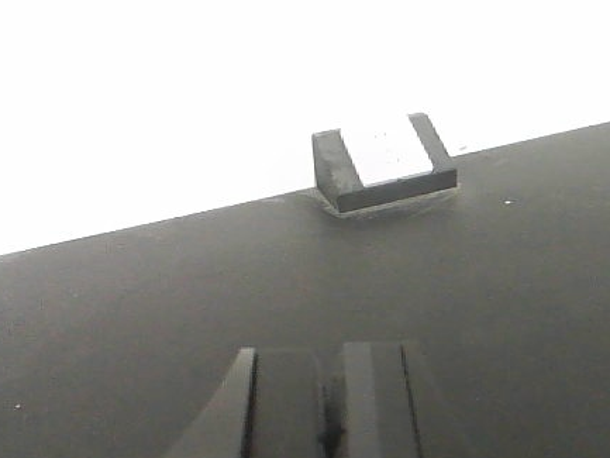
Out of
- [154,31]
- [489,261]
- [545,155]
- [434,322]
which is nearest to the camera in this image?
[434,322]

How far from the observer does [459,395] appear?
0.48 metres

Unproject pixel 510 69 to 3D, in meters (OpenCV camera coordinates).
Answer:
(0.255, -0.198, 0.857)

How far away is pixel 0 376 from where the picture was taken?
56.1 cm

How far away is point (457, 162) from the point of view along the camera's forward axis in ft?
2.83

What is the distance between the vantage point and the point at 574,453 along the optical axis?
1.387ft

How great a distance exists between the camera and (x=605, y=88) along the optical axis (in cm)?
90.8

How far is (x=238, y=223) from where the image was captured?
77.2 centimetres

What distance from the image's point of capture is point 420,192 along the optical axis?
0.78 meters

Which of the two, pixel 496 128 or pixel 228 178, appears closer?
pixel 228 178

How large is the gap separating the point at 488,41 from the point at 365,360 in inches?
31.18

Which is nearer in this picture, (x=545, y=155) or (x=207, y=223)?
(x=207, y=223)

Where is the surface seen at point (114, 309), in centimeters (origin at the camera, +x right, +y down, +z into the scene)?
(-17.1, 7.2, 63.5)

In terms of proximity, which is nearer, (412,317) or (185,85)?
(412,317)

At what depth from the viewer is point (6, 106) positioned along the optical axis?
2.329ft

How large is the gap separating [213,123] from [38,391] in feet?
1.16

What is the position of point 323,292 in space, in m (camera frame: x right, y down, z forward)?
(0.016, 0.057, 0.620)

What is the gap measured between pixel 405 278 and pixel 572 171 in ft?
0.99

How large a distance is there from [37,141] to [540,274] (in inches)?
20.31

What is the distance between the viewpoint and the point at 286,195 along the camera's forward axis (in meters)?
0.83

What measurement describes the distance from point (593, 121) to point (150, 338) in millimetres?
662

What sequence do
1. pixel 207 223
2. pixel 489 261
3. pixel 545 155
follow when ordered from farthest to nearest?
pixel 545 155
pixel 207 223
pixel 489 261

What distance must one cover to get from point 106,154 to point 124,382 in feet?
1.00
